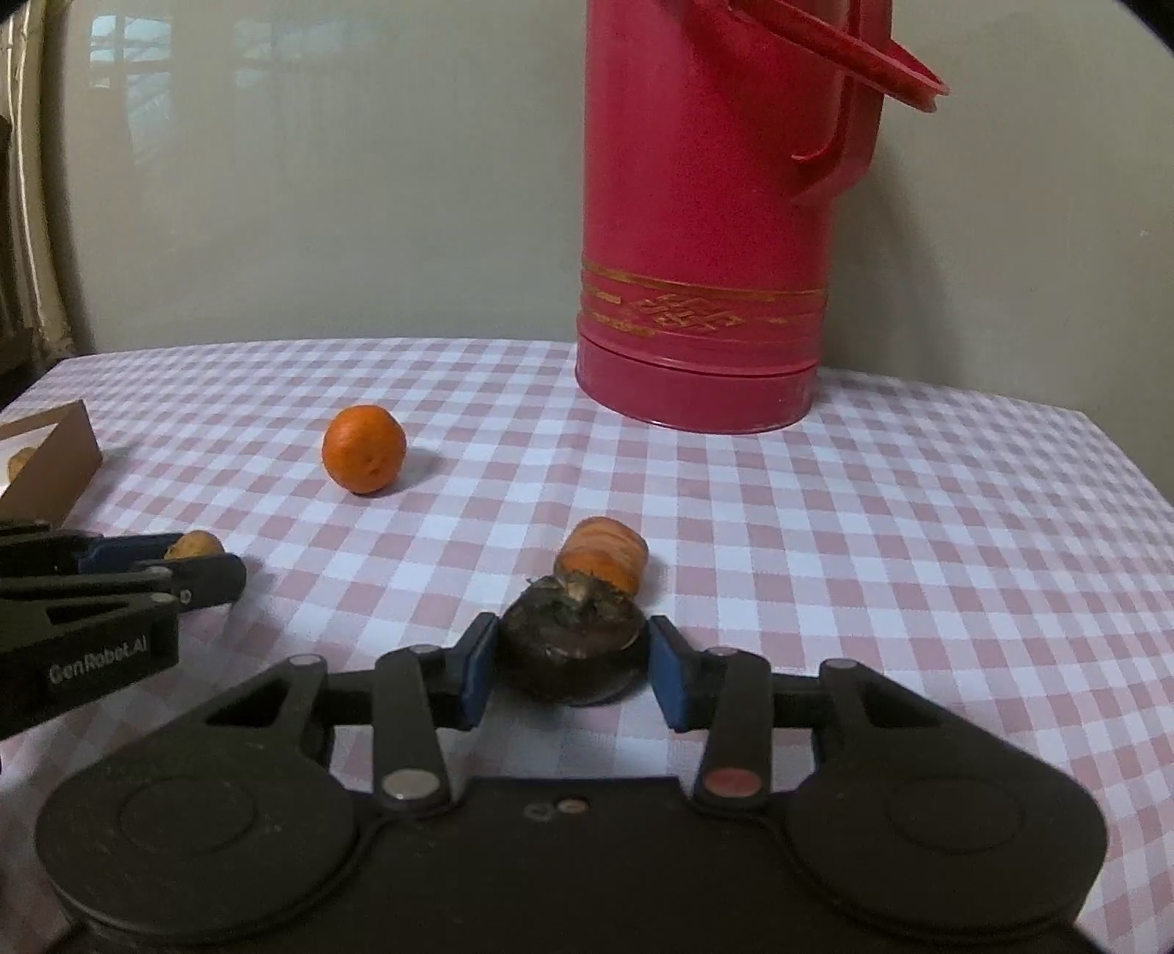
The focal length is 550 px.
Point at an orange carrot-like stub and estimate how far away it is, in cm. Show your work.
Pixel: (604, 558)
Edges: (565, 540), (646, 566)
Size in the image = sqrt((646 - 565)^2 + (566 - 540)^2) = 85 px
Actual size ≈ 2.8 cm
Depth = focal length * actual size / size in the image = 550 * 2.8 / 85 = 18.1 cm
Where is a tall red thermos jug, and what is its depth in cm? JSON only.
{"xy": [712, 220], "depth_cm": 22.3}
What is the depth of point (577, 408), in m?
0.30
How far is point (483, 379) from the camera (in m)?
0.33
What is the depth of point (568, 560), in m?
0.17
